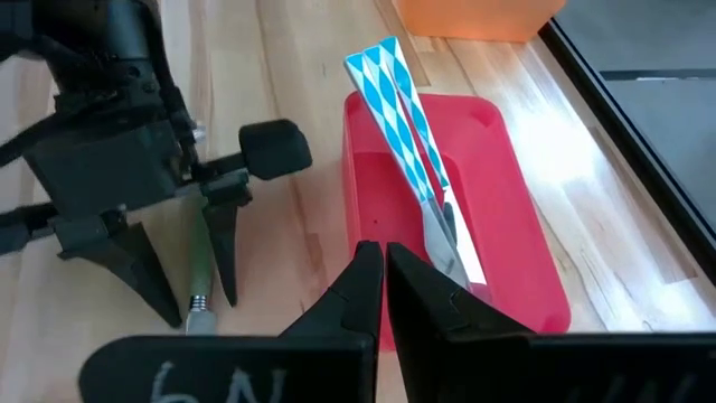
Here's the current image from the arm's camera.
Q: Pixel (369, 97) is how far from the camera (meters)?
A: 0.263
Q: So how far away from us is pixel (649, 282) in this picture (meters)?
A: 0.312
Q: I'm trying to tell which is farther from the camera, pixel (398, 119) or pixel (614, 40).
A: pixel (614, 40)
Q: Determine whether pixel (346, 31) or pixel (185, 90) is closer to the camera.
A: pixel (185, 90)
Q: What depth would a depth sensor at the camera report for pixel (273, 326) (meters)?
A: 0.246
Q: Can you measure pixel (273, 326) to pixel (398, 119) (meters)?
A: 0.170
